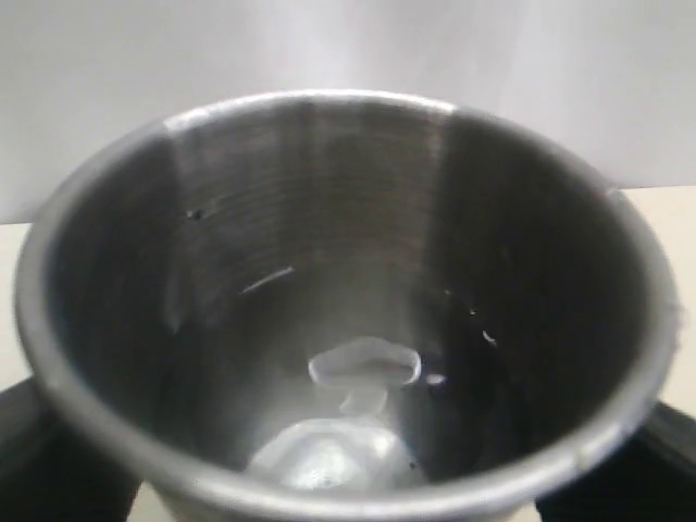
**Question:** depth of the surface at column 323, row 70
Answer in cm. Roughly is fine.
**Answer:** Depth: 25 cm.

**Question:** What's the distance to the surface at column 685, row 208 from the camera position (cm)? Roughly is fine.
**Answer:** Somewhere near 32 cm.

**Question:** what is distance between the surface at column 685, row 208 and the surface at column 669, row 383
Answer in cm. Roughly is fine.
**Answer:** Estimated: 14 cm.

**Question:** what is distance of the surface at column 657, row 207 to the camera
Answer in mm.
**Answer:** It's roughly 316 mm from the lens.

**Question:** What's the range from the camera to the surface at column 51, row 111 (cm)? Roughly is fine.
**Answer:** Its depth is about 25 cm.

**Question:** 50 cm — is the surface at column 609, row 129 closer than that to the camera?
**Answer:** yes

